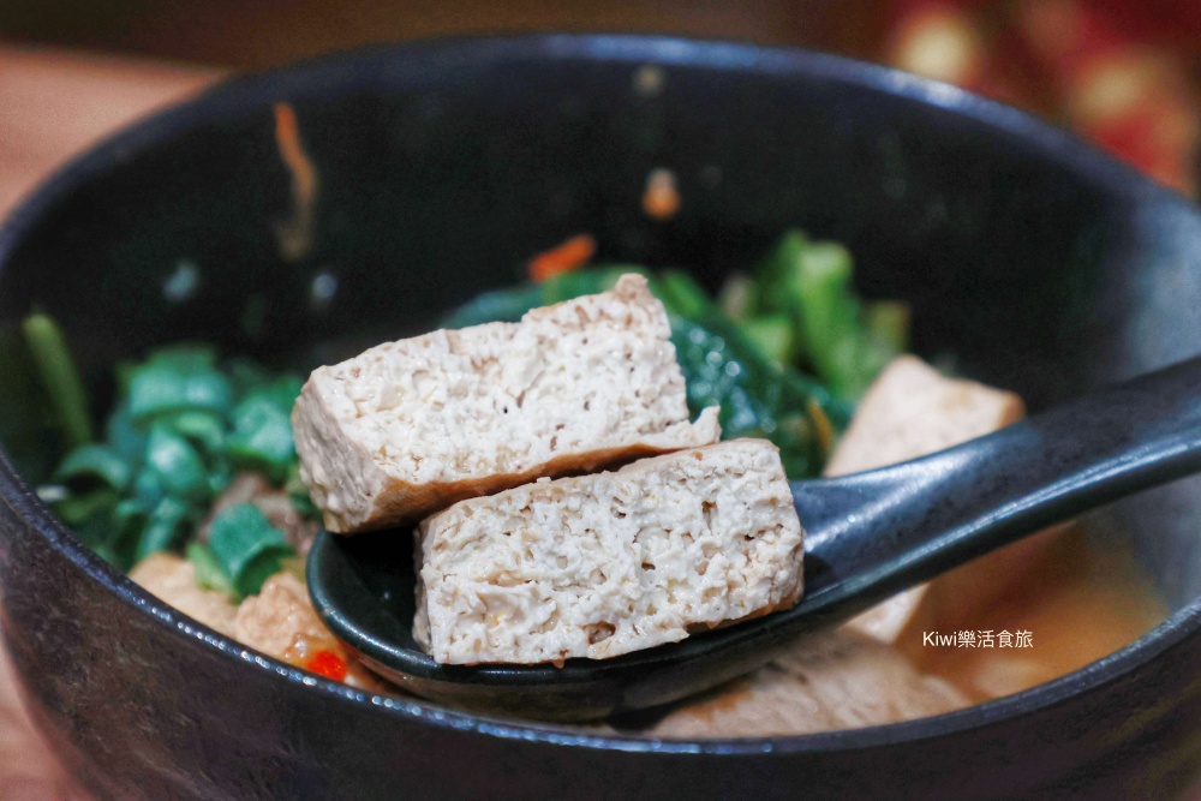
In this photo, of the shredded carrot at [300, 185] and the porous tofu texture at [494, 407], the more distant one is the shredded carrot.
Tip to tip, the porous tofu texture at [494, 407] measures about 1.7 inches.
